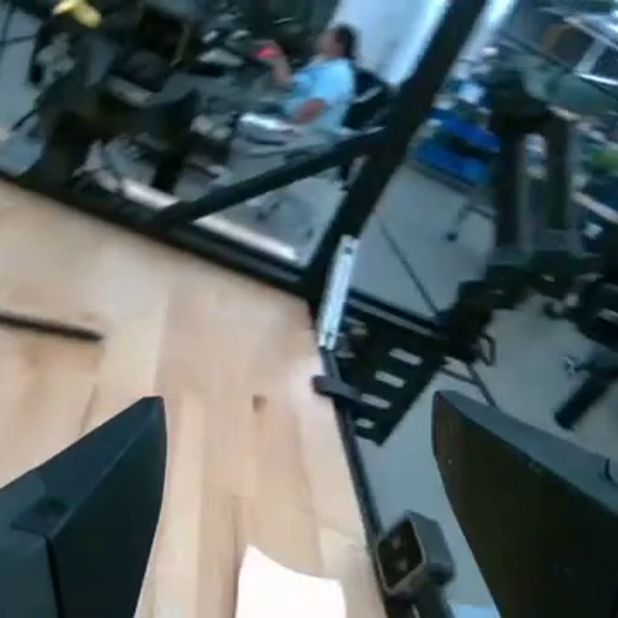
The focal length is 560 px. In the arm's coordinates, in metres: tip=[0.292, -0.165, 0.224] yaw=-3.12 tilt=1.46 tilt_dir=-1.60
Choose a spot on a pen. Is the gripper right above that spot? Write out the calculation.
Pen: pixel (11, 318)
Spot straight below the gripper: below the image
Gap right in the image ≈ -0.119 m
Gap up in the image ≈ 0.322 m
Image right, in the arm's axes = (cos(yaw), sin(yaw)) = (cos(-3.12), sin(-3.12)) = (-1.000, -0.022)
Image up, in the arm's axes = (-sin(yaw), cos(yaw)) = (0.022, -1.000)
Move = gap right * image right + gap up * image up = -0.119 * (-1.000, -0.022) + 0.322 * (0.022, -1.000) = (0.126, -0.319) m
New position = tip + move = (0.292, -0.165) + (0.126, -0.319) = (0.418, -0.484) m
Length of the move = sqrt(0.126^2 + (-0.319)^2) = 0.343 m
Lined up (within 0.02 m)? 0.343 >= 0.02, so no
